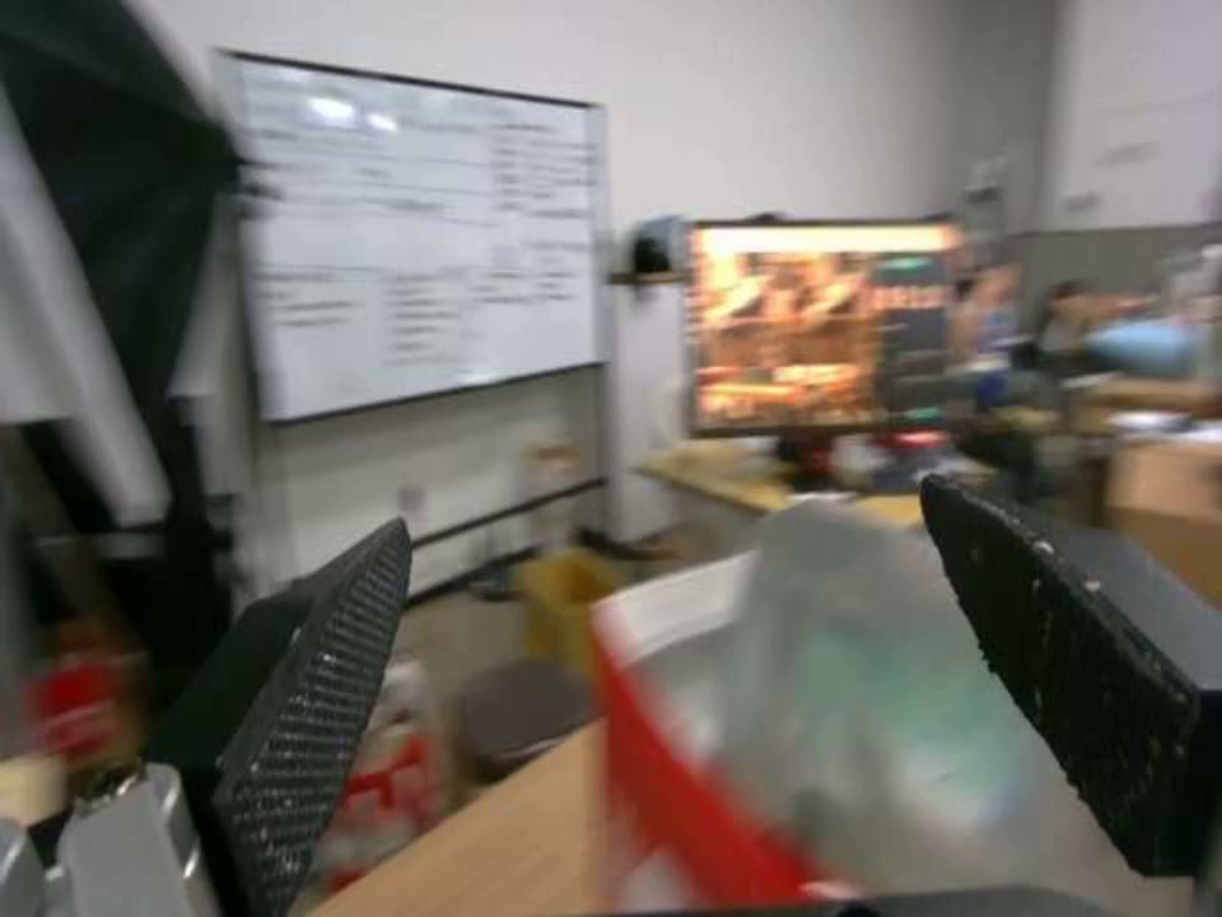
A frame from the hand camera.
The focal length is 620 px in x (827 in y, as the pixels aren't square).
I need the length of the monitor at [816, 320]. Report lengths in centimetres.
55 centimeters
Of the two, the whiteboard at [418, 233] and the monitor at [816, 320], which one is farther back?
The whiteboard
